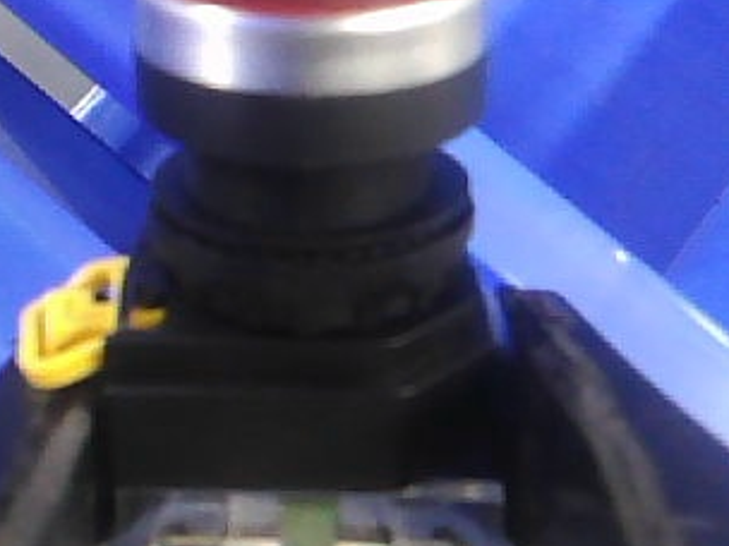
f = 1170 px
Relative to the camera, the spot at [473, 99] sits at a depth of 98 millimetres.
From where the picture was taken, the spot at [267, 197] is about 98 millimetres away.
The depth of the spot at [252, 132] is 92 millimetres.
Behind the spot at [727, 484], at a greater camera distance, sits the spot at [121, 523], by 23 millimetres.
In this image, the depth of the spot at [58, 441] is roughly 91 millimetres.
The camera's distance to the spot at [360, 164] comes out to 94 millimetres.
